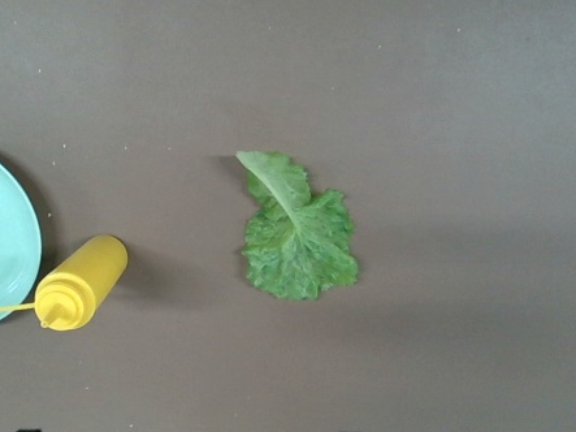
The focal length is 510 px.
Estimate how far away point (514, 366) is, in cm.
54.7
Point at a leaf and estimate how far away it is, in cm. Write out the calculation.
Location: (295, 249)
Opposite edges: (295, 162), (302, 297)
Size in the image = √((302 − 295)² + (297 − 162)²) = 135 px
True size ≈ 13.9 cm
Distance from the camera = focal length × true size / size in the image = 510 × 13.9 / 135 = 52.5 cm
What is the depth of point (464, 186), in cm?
49.6
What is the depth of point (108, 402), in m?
0.572
